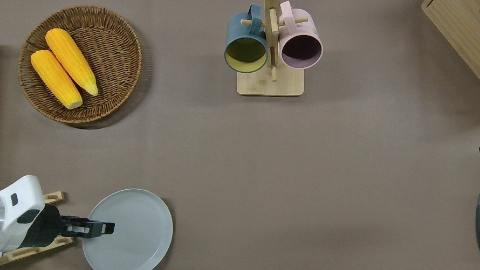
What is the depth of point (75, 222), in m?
0.666
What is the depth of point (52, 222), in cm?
63.4
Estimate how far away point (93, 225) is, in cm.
67.2
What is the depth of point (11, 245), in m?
0.583
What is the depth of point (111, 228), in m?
0.754
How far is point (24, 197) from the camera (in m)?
0.576
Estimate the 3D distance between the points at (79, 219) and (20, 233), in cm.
11.6
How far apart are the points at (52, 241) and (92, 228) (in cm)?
6.3
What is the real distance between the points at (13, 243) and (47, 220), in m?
0.057
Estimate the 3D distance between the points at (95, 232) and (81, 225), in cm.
2.9
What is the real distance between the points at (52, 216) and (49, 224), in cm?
1.4
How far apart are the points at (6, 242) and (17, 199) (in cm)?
6.6
